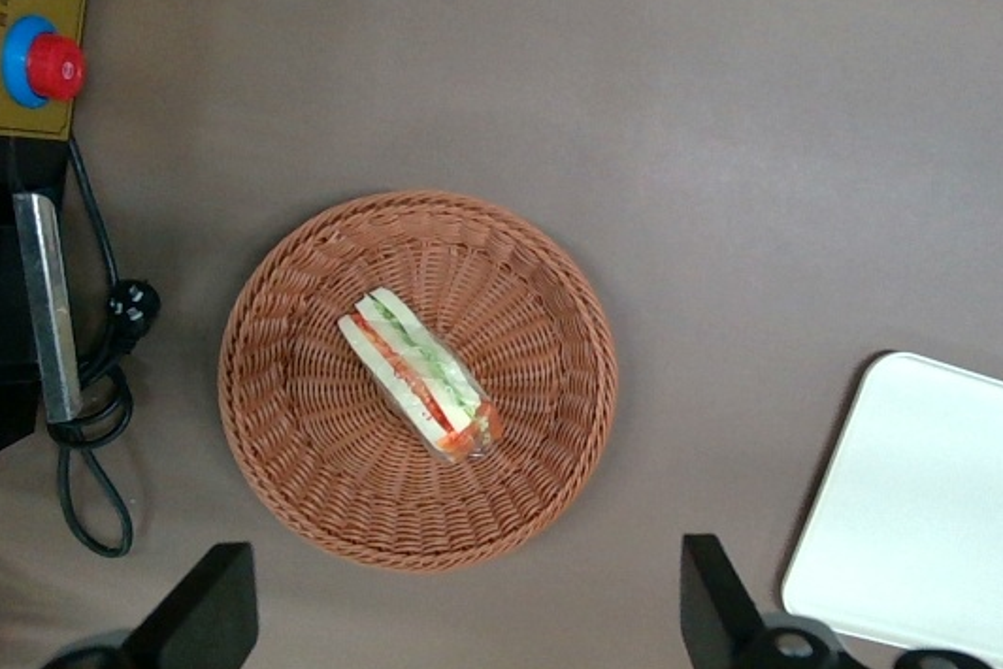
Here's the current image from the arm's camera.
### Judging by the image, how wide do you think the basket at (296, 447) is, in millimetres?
294 millimetres

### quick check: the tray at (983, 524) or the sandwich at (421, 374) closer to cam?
The sandwich is nearer.

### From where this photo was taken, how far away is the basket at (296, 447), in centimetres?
It's 58 centimetres away.

